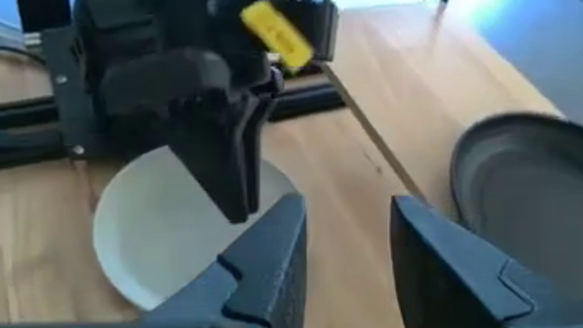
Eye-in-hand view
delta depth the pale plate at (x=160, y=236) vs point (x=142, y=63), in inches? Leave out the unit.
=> 10.3
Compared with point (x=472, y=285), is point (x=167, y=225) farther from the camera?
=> Yes.
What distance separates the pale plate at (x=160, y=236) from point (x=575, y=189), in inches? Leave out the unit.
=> 14.3
